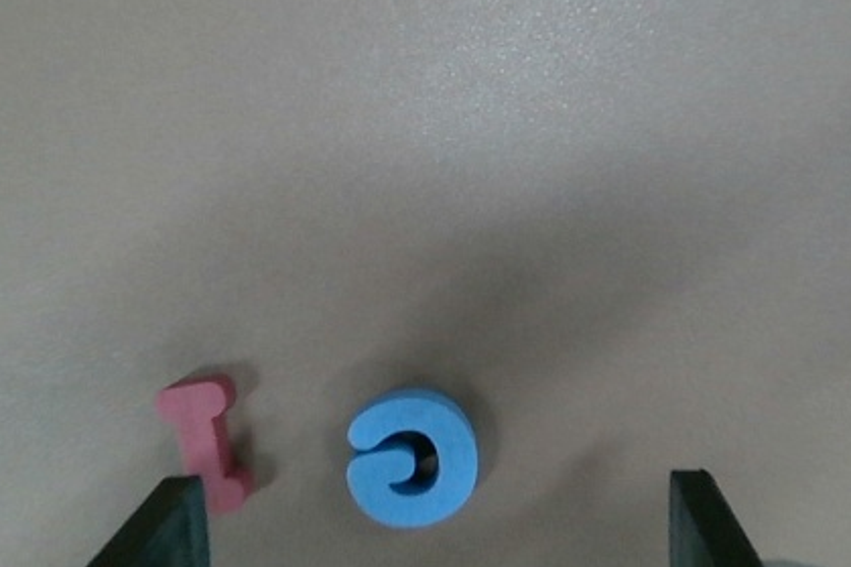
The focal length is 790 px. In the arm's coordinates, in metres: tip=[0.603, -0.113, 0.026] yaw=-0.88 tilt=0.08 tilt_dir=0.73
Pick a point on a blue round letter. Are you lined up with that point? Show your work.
Blue round letter: at (403, 419)
Spot straight below the gripper: (445, 447)
Error right in the image ≈ -0.009 m
Error up in the image ≈ 0.008 m
Image right, in the arm's axes = (cos(yaw), sin(yaw)) = (cos(-0.88), sin(-0.88)) = (0.637, -0.771)
Image up, in the arm's axes = (-sin(yaw), cos(yaw)) = (0.771, 0.637)
Move = error right · image right + error up · image up = -0.009 · (0.637, -0.771) + 0.008 · (0.771, 0.637) = (0.000, 0.012) m
Goal = tip + move = (0.603, -0.113) + (0.000, 0.012) = (0.603, -0.101) m
Length of the move = √(0.000² + 0.012²) = 0.012 m
Lined up (within 0.02 m)? 0.012 < 0.02, so yes
